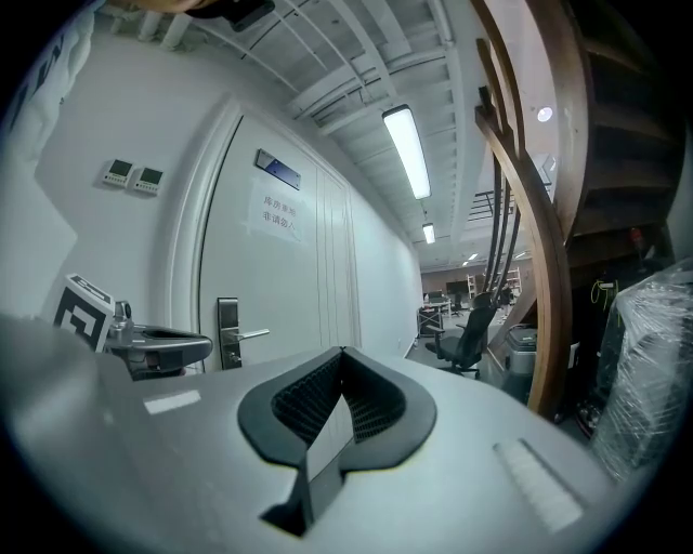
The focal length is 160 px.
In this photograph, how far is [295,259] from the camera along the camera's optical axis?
2.418 feet

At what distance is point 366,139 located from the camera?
4.061ft

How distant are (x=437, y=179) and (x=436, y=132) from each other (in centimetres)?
75.4

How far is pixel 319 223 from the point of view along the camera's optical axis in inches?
36.46

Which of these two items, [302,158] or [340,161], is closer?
[302,158]

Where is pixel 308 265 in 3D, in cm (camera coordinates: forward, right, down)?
(80.5, -19.1, -3.7)

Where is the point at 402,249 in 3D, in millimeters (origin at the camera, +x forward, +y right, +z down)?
(2779, 991, -418)

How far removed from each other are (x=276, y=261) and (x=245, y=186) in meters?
0.331

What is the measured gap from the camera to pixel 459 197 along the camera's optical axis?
1823 millimetres

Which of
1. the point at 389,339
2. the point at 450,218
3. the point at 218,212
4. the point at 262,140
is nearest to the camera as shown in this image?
the point at 218,212

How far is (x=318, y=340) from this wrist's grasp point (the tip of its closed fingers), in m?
0.757

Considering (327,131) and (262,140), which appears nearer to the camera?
(262,140)

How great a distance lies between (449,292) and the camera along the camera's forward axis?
143.74 inches

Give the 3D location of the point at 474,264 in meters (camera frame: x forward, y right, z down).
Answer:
(3.423, 3.180, -0.209)

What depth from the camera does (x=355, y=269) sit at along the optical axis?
1.165m

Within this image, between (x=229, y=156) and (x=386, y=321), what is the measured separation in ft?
5.788

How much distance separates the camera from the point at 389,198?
2.214 metres

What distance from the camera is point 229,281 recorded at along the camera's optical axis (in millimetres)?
473

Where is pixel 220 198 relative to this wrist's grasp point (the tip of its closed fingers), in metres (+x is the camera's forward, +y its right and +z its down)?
(0.352, -0.433, -0.314)

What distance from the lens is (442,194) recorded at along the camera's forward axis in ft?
6.769

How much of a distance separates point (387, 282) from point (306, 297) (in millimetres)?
1254

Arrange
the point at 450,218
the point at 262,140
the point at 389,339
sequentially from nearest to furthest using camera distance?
the point at 262,140, the point at 389,339, the point at 450,218

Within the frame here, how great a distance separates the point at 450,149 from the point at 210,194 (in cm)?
202.2

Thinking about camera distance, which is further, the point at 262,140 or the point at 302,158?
the point at 302,158

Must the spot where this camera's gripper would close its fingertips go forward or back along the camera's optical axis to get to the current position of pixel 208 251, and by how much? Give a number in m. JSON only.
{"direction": "forward", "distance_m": 0.316}

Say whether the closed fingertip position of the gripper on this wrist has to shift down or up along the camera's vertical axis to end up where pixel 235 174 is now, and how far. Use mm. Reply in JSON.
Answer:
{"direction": "up", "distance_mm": 435}

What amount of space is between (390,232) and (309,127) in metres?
1.663
